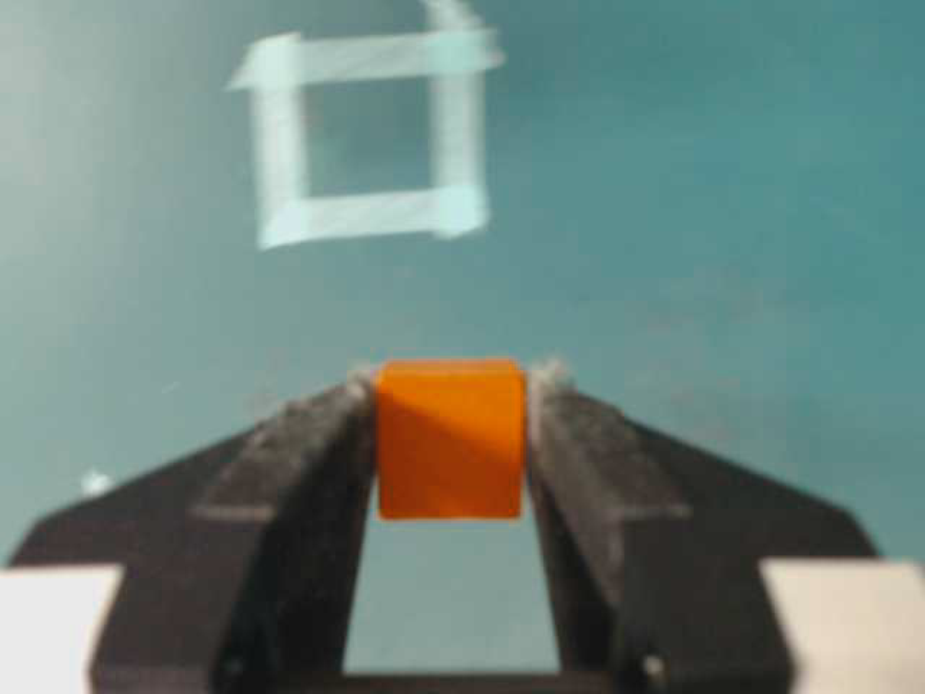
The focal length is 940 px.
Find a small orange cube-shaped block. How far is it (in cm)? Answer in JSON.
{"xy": [450, 438], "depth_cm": 15.2}
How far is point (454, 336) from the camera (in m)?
0.286
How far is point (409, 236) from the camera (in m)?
0.284
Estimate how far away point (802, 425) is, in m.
0.290
